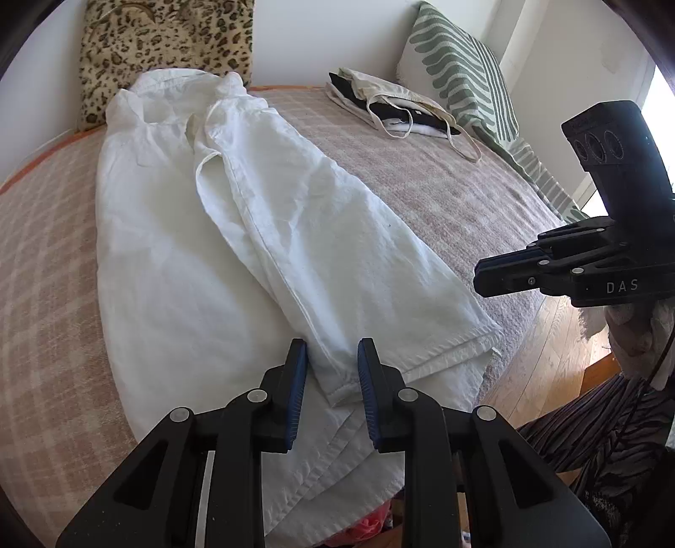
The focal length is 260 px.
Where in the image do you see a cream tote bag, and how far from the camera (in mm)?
(392, 106), 351 mm

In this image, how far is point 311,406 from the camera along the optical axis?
10.0 centimetres

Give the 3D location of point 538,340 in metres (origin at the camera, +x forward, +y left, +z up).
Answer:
(0.660, -0.719, -0.221)

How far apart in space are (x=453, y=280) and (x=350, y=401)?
94 millimetres

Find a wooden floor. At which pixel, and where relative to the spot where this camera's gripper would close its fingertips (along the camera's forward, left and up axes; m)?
(544, 358), offset (0.492, -0.729, -0.248)

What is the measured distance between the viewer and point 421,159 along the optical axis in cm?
31.2

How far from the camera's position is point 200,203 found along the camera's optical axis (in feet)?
0.508

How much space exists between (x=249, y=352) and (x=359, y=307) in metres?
0.059

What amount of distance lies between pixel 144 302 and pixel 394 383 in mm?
125

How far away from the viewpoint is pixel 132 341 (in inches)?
3.55

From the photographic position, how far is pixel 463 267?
0.631 ft

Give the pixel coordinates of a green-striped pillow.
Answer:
(460,72)

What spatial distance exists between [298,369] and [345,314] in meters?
0.041

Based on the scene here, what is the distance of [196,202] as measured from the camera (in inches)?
6.11

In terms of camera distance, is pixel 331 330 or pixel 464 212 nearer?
pixel 331 330

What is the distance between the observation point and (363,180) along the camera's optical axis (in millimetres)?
235

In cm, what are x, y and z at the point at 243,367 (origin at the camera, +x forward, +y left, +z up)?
(10.2, 4.1, -4.0)

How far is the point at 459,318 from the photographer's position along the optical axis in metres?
0.127

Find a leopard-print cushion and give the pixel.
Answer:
[169, 47]

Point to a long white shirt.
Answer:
[236,236]

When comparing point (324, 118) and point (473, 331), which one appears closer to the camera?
point (473, 331)

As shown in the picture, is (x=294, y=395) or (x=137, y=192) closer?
(x=294, y=395)
